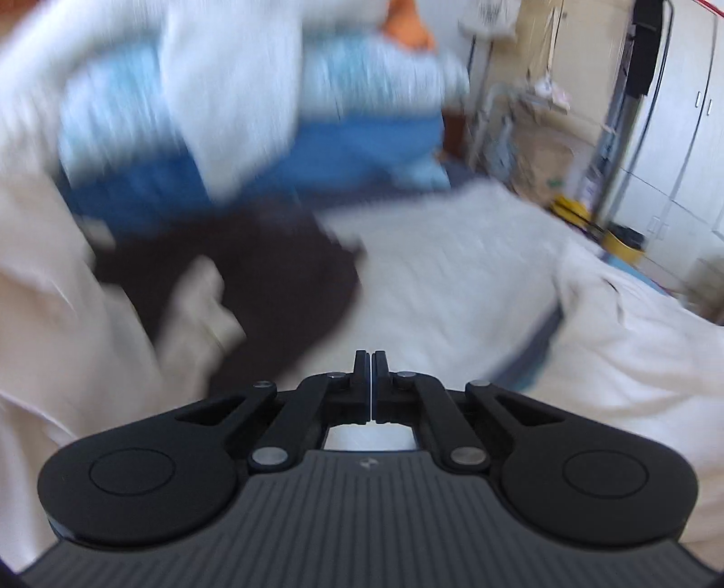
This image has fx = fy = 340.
[request] Say the depth of the point at (526,465).
[reply] About 5.4 cm.
[request] Where in the image can you see a blue cloth?
[reply] (352,149)
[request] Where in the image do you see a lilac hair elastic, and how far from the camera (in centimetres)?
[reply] I can't answer that: there isn't a lilac hair elastic in the photo.
[request] If you stretched a string from the point at (416,350) straight to the white garment at (634,343), how long would it be?
[reply] About 32.0 cm.
[request] Along the viewing direction, how far away is the point at (171,201)?
[reply] About 36.1 cm.
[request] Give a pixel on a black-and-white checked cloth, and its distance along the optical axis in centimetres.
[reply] This image doesn't seem to have a black-and-white checked cloth in it.
